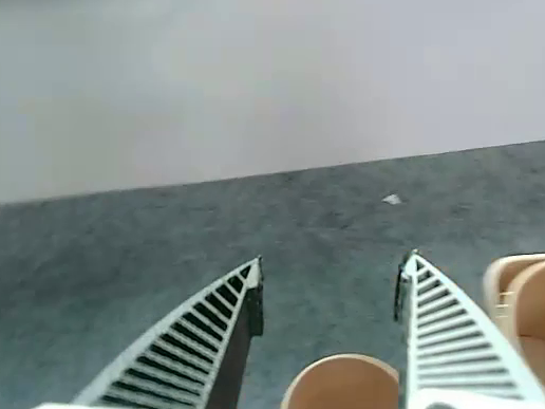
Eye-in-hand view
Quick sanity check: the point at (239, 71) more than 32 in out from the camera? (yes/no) no
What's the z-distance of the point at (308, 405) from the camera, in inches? around 11.7 in
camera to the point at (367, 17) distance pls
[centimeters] around 34.1 cm
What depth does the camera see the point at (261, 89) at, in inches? around 15.4 in
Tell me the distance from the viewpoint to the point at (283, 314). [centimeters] around 37.7 cm
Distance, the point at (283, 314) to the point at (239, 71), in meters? around 0.195 m
